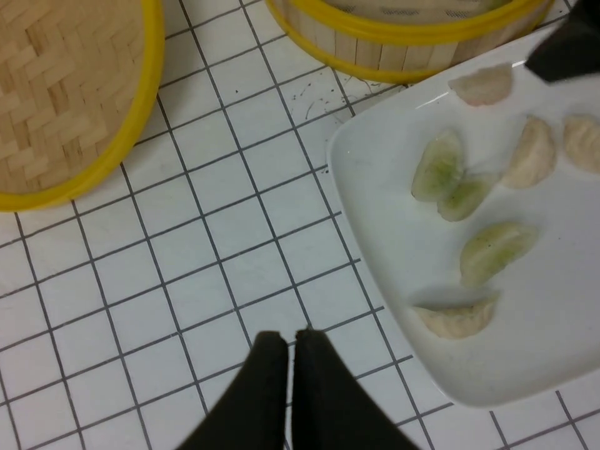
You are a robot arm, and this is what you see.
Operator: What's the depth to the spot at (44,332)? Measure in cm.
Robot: 43.3 centimetres
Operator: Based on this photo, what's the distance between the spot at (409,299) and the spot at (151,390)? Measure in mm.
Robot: 203 millimetres
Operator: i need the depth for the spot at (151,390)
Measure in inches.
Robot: 16.5 inches
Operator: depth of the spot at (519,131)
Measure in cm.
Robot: 43.7 centimetres
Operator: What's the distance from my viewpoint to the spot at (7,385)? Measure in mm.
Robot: 426 millimetres
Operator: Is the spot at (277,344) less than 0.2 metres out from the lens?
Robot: Yes
